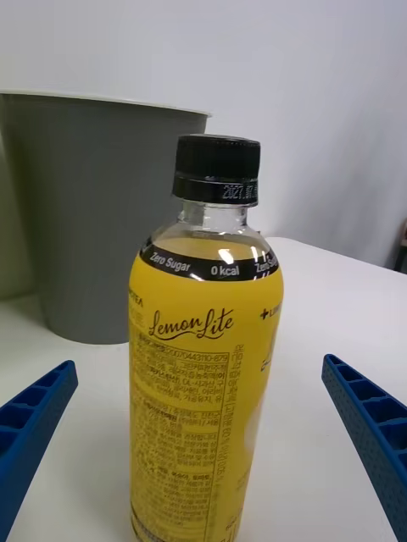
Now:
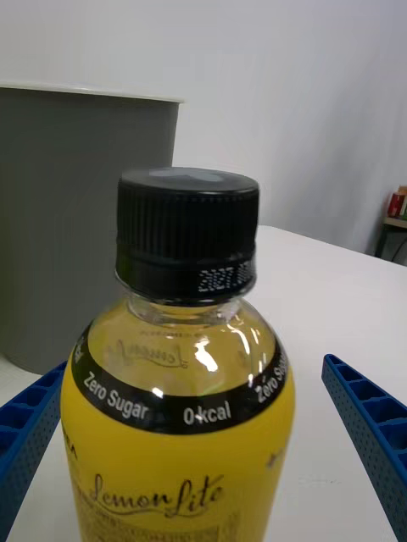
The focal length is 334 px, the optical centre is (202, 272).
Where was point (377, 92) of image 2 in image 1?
[393, 117]
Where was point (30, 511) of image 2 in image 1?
[72, 435]
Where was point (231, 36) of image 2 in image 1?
[253, 64]
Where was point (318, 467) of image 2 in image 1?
[316, 424]
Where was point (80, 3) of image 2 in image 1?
[128, 37]
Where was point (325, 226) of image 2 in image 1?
[340, 242]
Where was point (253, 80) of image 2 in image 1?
[273, 102]
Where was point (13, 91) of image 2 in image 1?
[82, 101]
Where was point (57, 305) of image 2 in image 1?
[97, 279]
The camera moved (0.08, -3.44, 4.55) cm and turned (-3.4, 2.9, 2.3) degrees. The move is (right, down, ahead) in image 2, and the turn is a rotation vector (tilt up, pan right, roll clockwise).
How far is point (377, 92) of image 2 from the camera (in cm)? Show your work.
Match in image 1: (393, 117)
Lens distortion: small
Corrected for the turn = (393, 117) rotated by (3.4, -2.9, -2.3) degrees = (370, 89)
Disparity in x = 370 − 377 = -7 px, too small to triangulate
Depth ≈ 100.7 cm
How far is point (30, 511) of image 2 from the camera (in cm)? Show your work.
Match in image 1: (72, 435)
Lens distortion: small
Corrected for the turn = (72, 435) rotated by (3.4, -2.9, -2.3) degrees = (62, 419)
Disparity in y = 419 − 511 = -92 px
Pixels from centre = 419 − 272 = 147 px
Depth = (focal length × move down − pixels from centre × move ahead) ÷ disparity = (334 × (-3.44) − 147 × 4.55) ÷ (-92) = (-1148.96 − 668.85) ÷ (-92) = -1817.81 ÷ (-92) = 19.8 cm
